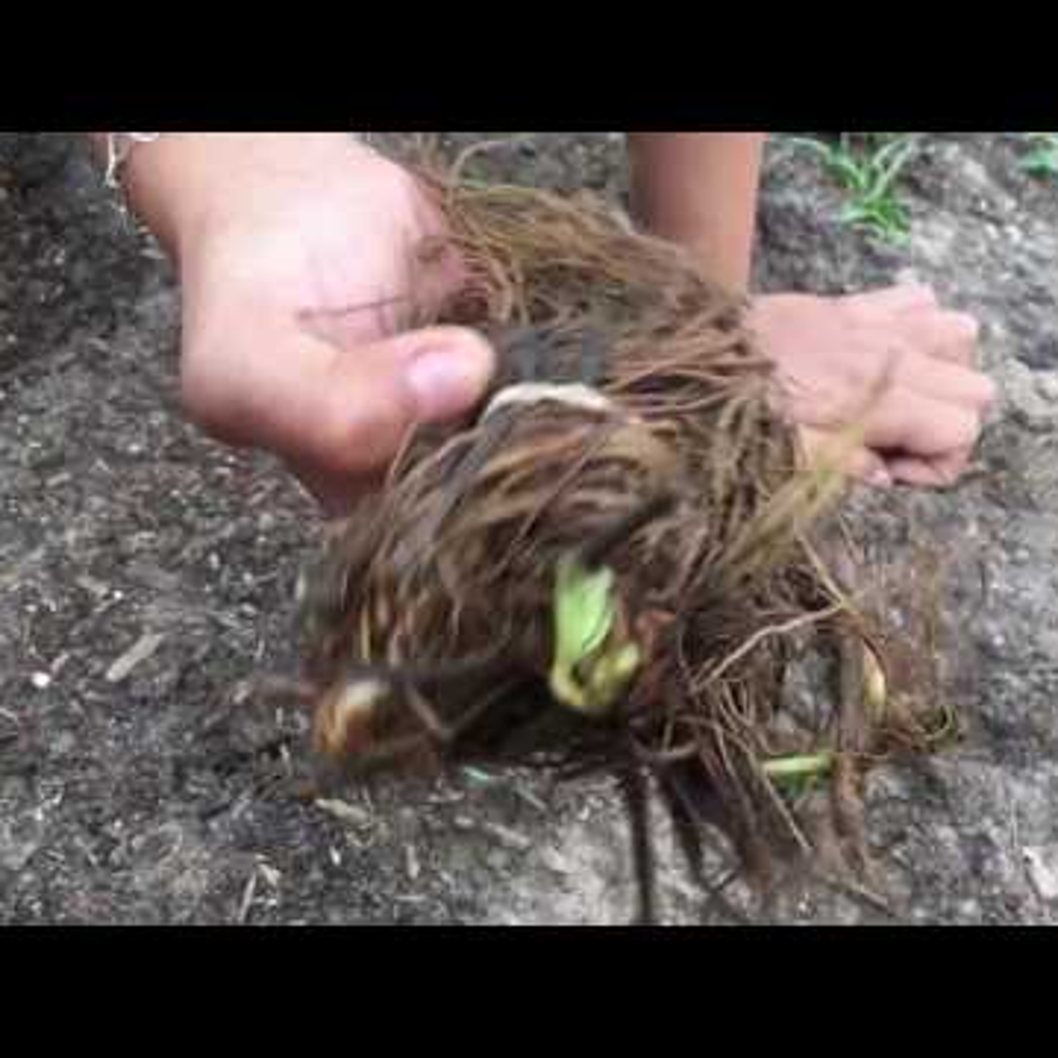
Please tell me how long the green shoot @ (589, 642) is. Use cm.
Around 4.3cm

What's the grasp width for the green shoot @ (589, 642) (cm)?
Around 2.2cm

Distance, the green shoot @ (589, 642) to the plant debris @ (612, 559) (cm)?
Around 2.4cm

